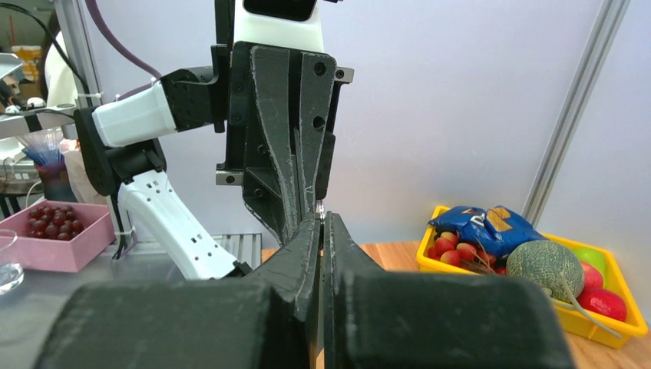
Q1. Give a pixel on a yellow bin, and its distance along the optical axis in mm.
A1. (427, 254), 696 millimeters

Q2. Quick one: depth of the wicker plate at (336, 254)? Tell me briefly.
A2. I'd need a view that shows the wicker plate, and this one doesn't.

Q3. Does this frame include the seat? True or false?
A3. false

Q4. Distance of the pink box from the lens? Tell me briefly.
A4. About 615 millimeters from the camera.

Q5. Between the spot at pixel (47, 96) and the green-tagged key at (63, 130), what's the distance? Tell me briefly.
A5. I'd need a view that shows the green-tagged key, and this one doesn't.

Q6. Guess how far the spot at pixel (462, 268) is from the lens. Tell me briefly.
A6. The camera is 659 millimeters from the spot at pixel (462, 268).

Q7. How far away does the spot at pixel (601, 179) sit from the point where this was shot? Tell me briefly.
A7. Estimated at 716 millimeters.

